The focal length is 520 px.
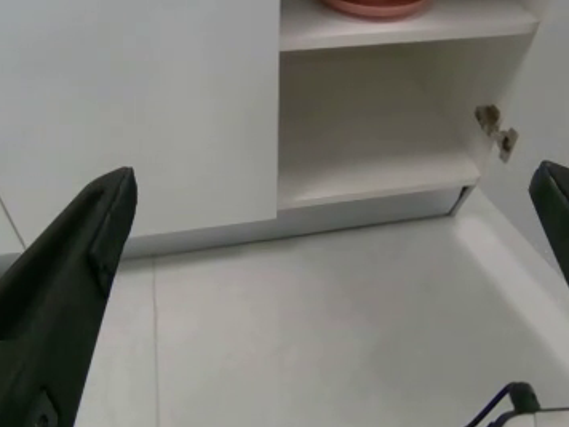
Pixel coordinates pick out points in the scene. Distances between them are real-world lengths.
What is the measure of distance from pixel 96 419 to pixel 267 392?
220 mm

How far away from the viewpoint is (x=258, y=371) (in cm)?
71.5

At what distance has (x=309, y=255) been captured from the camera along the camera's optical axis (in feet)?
2.796

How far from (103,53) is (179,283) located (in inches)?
14.68

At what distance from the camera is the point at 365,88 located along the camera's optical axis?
3.243 ft

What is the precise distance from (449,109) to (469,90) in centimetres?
6.3

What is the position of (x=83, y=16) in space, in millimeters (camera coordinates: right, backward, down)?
(-206, -536, -201)

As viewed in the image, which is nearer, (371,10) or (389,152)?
(371,10)

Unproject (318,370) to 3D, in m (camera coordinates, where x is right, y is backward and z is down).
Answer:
(0.047, -0.719, 0.218)

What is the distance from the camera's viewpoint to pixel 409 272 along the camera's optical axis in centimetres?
83.7

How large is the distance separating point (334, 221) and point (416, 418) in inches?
13.36

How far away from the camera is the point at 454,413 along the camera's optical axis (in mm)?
682

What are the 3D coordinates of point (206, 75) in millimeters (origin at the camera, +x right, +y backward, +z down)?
(-91, -611, -159)

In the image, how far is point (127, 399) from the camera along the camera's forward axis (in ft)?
2.242

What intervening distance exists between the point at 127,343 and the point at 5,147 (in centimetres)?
30.5

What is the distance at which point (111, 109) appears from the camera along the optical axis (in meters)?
0.614

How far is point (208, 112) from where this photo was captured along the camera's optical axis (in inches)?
25.44

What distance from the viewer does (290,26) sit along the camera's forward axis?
640 mm

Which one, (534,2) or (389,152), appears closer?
(534,2)

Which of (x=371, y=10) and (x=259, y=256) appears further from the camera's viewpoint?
(x=259, y=256)

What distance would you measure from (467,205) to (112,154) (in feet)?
2.002
